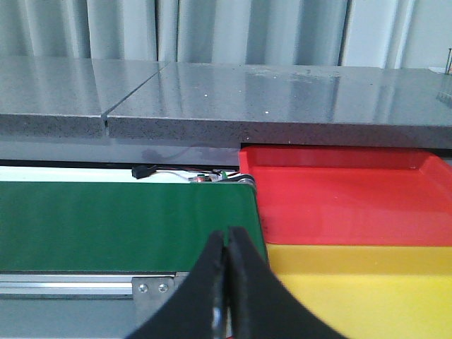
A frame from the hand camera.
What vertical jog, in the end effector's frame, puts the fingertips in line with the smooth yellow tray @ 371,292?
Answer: Down 18 centimetres.
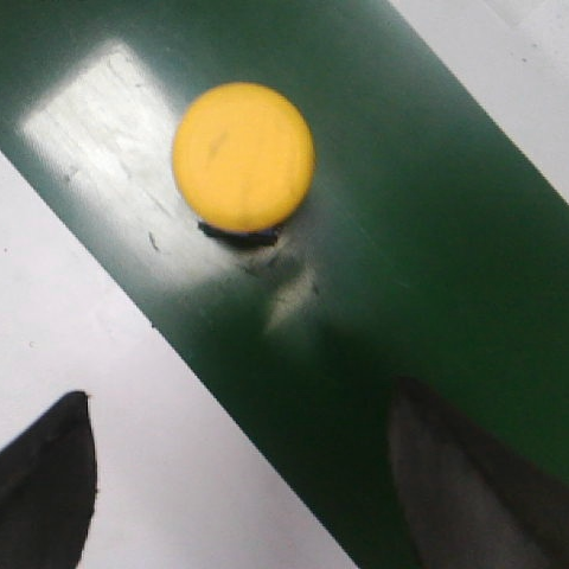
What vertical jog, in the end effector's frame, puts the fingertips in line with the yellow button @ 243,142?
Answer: Up 5 centimetres.
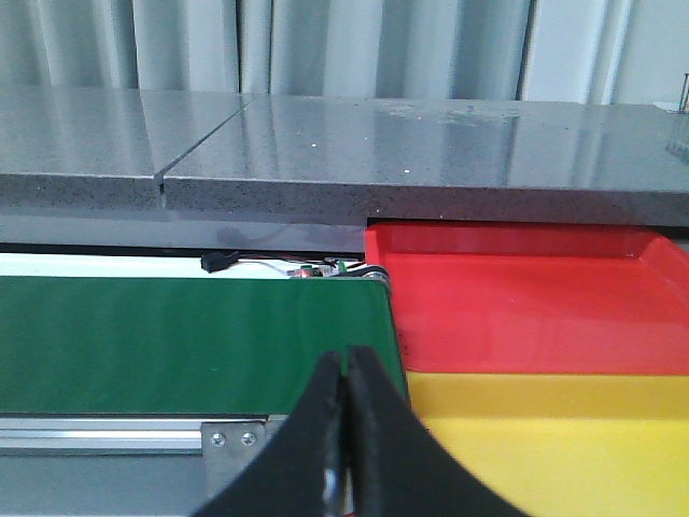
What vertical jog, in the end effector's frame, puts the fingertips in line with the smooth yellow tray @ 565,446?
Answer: Down 18 centimetres.
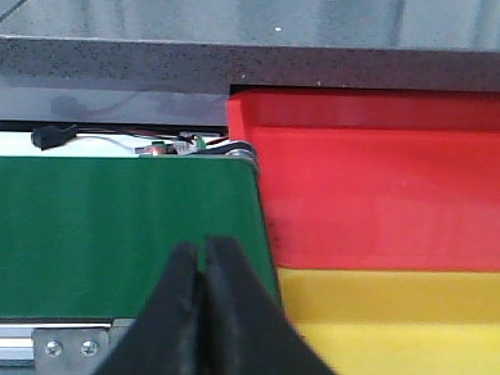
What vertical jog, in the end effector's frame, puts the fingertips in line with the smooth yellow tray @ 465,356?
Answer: Down 18 centimetres.
